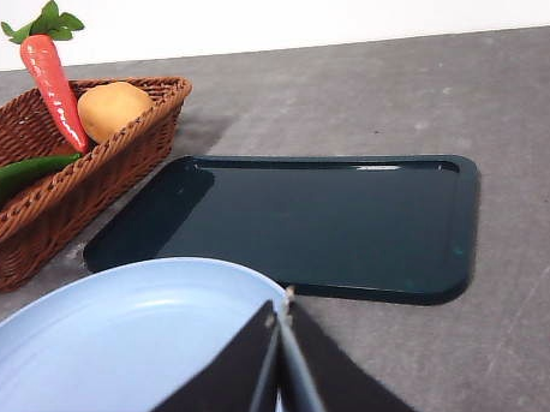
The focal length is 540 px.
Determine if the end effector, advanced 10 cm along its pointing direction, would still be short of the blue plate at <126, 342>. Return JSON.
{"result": true}

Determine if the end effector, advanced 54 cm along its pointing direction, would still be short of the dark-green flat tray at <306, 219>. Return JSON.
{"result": false}

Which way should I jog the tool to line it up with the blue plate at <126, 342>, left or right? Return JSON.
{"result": "left"}

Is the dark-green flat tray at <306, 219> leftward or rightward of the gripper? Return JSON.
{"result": "right"}

